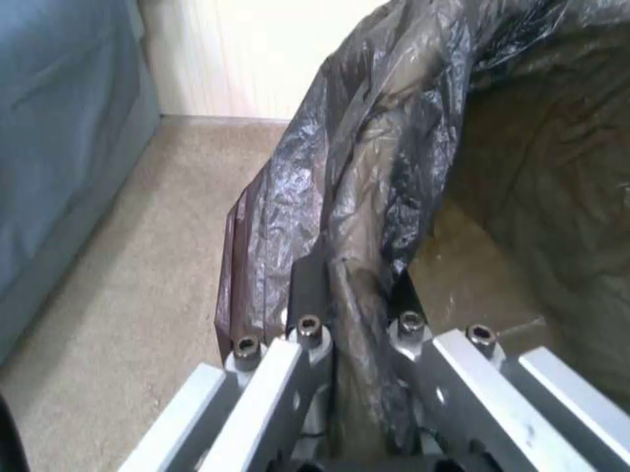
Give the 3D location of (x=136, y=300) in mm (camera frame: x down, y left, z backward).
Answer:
(71, 279, -503)

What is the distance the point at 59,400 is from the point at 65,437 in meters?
0.05

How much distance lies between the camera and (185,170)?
27.40 inches

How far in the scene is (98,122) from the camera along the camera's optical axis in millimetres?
537

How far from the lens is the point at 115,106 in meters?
0.58

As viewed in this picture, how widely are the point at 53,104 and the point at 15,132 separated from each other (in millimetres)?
67

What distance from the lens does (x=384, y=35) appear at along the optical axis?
14.8 cm

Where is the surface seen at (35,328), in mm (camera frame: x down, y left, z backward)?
(98, 412, -472)

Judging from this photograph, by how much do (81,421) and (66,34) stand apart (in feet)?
1.35

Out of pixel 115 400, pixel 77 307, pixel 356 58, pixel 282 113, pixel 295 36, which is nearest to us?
pixel 356 58

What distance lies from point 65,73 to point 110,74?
0.323 ft

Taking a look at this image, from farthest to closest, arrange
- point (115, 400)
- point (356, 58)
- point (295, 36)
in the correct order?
point (295, 36) → point (115, 400) → point (356, 58)

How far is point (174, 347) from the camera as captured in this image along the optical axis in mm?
458

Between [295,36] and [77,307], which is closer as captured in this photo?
[77,307]

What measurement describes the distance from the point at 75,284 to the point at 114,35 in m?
0.34

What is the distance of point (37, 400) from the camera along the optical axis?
1.359 feet

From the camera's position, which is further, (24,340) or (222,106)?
(222,106)

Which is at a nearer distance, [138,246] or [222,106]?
[138,246]

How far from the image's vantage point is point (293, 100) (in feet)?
2.54

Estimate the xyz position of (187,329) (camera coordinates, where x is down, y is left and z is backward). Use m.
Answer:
(0.099, 0.187, -0.475)

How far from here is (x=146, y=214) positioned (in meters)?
0.61

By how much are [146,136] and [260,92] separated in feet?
0.90

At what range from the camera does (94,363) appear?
0.44m
